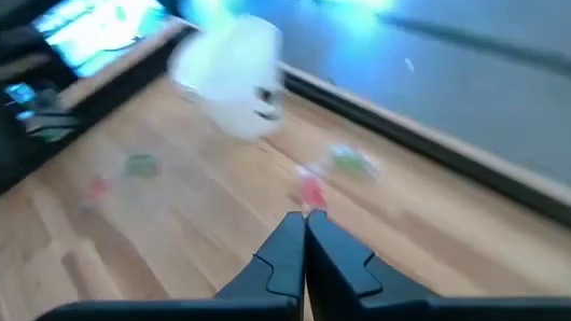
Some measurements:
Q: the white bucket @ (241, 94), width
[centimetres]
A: 14.1
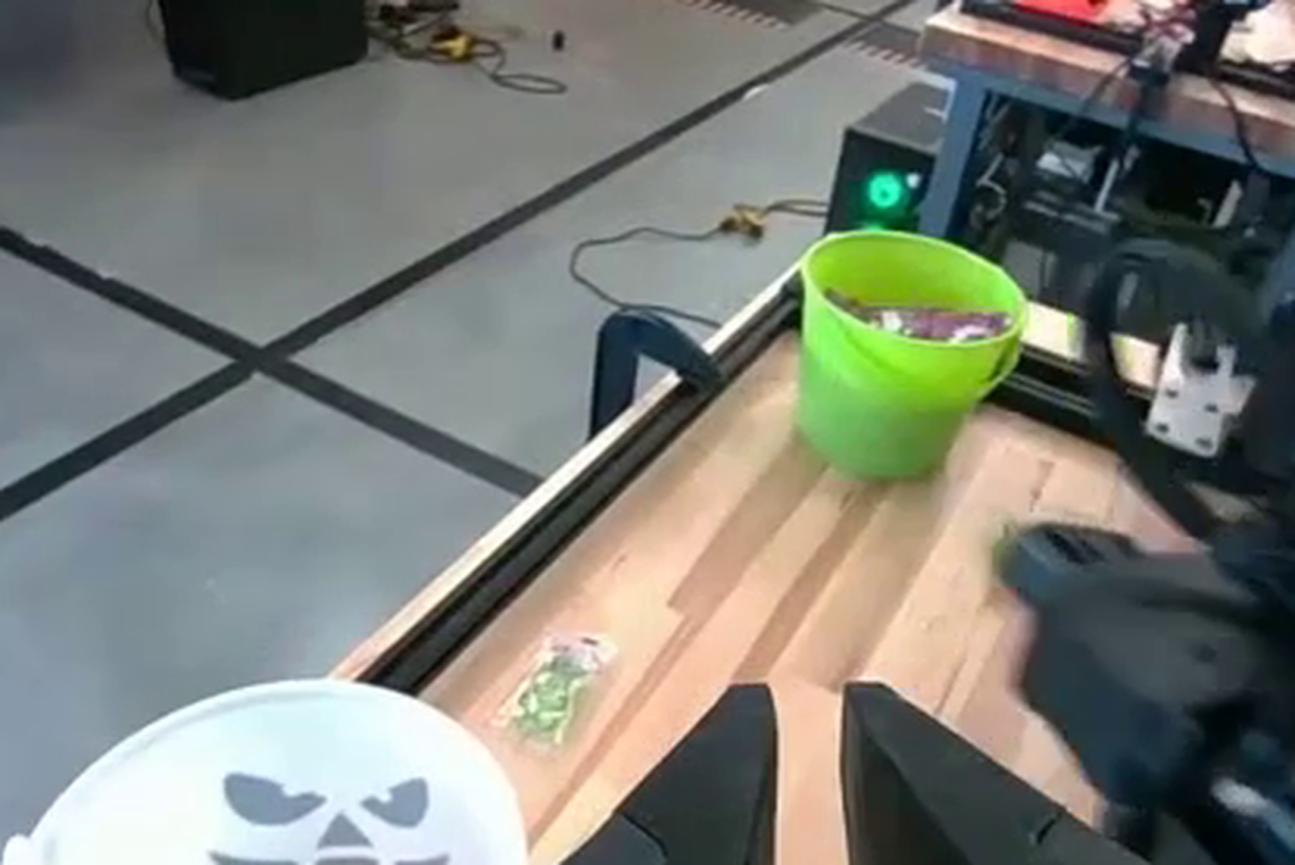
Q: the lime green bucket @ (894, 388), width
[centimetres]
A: 13.2
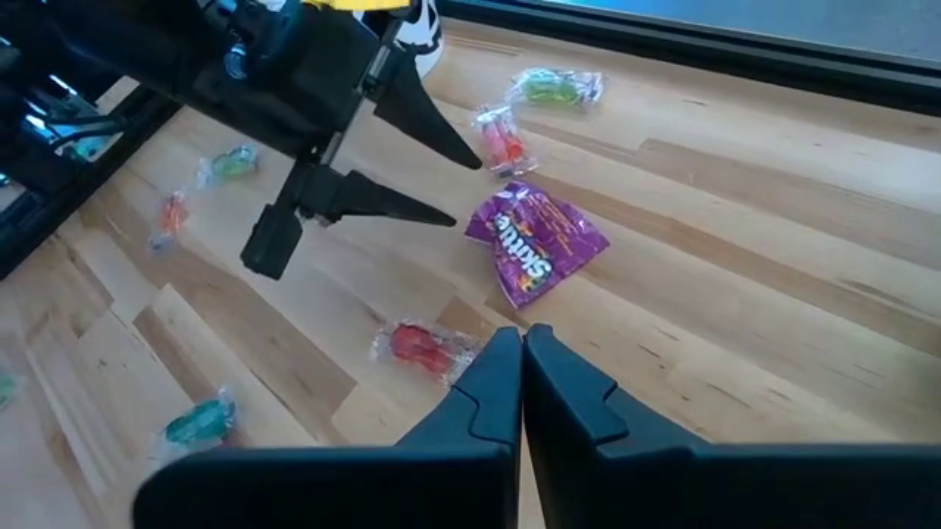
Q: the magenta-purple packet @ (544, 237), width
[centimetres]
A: 6.3
